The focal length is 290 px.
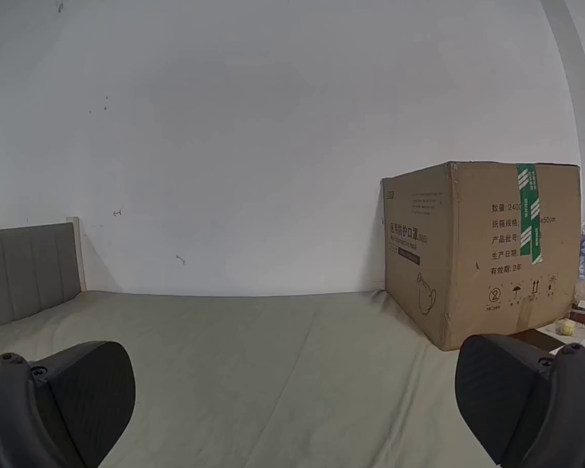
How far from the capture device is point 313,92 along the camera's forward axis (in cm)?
119.7

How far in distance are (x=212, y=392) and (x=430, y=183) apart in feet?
2.528

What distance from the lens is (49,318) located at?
33.32 inches

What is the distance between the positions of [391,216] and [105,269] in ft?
4.592

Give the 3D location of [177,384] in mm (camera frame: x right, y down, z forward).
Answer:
(-264, 354, 587)

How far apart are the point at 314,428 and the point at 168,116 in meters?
1.334

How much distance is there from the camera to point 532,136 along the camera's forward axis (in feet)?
3.817

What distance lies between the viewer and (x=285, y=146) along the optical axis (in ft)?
4.031

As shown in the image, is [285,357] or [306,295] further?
[306,295]

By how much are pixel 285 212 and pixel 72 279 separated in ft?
3.678

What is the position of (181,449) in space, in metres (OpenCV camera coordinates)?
(-0.185, 0.373, 0.388)

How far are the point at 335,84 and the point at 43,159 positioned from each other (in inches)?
65.91

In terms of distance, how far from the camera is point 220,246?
1.278 meters

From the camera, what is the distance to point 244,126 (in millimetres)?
1219

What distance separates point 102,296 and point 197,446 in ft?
3.619

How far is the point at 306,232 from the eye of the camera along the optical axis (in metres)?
1.268

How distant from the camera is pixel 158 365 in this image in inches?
25.88

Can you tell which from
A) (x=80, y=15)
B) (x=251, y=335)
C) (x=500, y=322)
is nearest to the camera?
(x=500, y=322)

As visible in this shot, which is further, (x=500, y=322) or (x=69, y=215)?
(x=69, y=215)

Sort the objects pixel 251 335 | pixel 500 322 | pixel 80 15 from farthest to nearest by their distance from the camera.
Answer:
pixel 80 15
pixel 251 335
pixel 500 322

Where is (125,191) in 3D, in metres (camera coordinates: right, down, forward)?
(-0.815, -0.191, 1.255)

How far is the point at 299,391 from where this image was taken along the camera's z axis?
580 millimetres

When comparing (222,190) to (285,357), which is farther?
(222,190)
